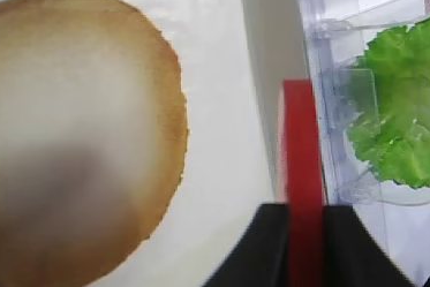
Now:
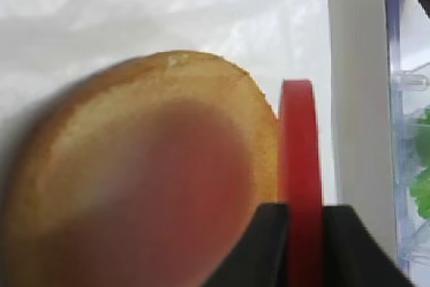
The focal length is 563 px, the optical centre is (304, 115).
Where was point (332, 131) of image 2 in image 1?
[251, 76]
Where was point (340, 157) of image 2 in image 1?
[263, 101]
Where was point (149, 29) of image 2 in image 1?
out of view
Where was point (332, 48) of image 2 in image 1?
out of view
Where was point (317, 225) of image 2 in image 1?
on the gripper
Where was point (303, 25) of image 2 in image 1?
out of view
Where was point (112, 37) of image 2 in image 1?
out of view
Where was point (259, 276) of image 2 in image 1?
on the gripper
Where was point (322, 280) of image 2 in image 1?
on the gripper
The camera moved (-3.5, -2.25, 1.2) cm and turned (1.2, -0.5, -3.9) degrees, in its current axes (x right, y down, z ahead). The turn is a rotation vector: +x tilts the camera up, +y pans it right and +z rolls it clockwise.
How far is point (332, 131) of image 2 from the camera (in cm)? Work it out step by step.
In image 1: (251, 76)
Lens distortion: small
With the camera's turn undone = (251, 76) rotated by (-1.2, 0.5, 3.9) degrees = (258, 85)
Parallax in x = 258 - 332 = -74 px
Pixels from centre = 258 - 304 = -46 px
Depth = (focal length * move right - pixels from centre * move ahead) / parallax = (563 * (-3.5) - (-46) * 1.2) / (-74) = (-1970.5 - (-55.2)) / (-74) = -1915.3 / (-74) = 25.9 cm
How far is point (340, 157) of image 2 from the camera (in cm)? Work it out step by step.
In image 1: (263, 101)
Lens distortion: small
With the camera's turn undone = (263, 101) rotated by (-1.2, 0.5, 3.9) degrees = (269, 110)
Parallax in x = 269 - 340 = -71 px
Pixels from centre = 269 - 304 = -35 px
Depth = (focal length * move right - pixels from centre * move ahead) / parallax = (563 * (-3.5) - (-35) * 1.2) / (-71) = (-1970.5 - (-42)) / (-71) = -1928.5 / (-71) = 27.2 cm
